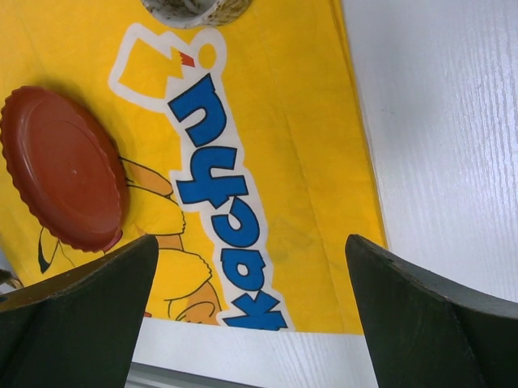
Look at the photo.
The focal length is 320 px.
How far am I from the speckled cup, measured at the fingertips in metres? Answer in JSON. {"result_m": 0.146}
